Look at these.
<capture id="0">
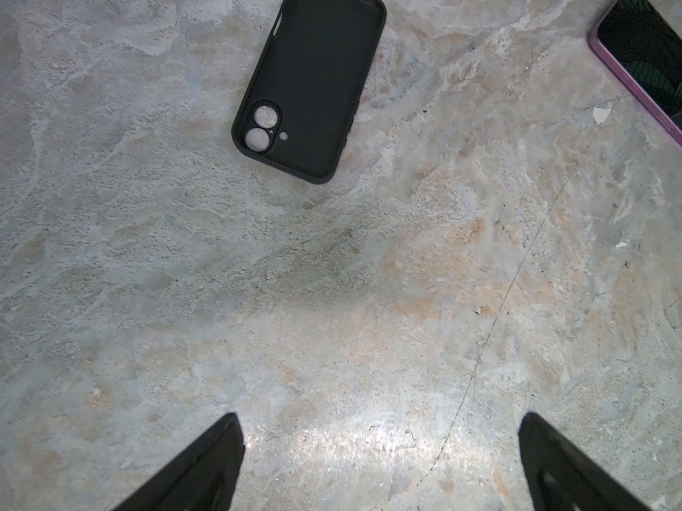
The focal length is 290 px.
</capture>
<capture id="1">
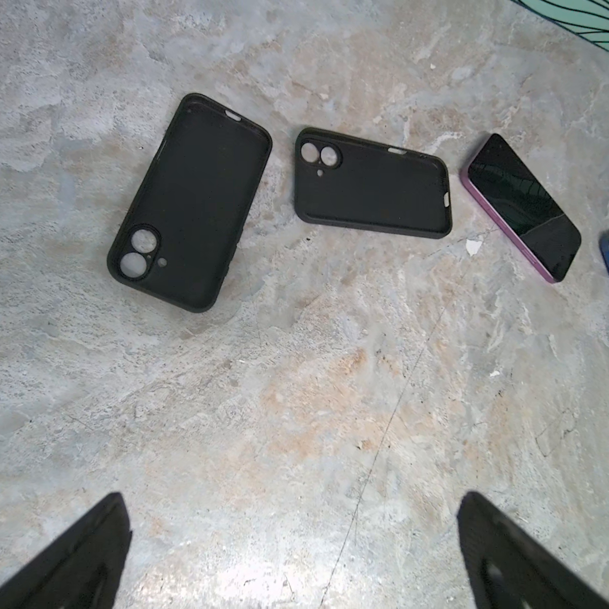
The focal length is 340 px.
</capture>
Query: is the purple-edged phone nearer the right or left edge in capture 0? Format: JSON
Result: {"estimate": "right"}
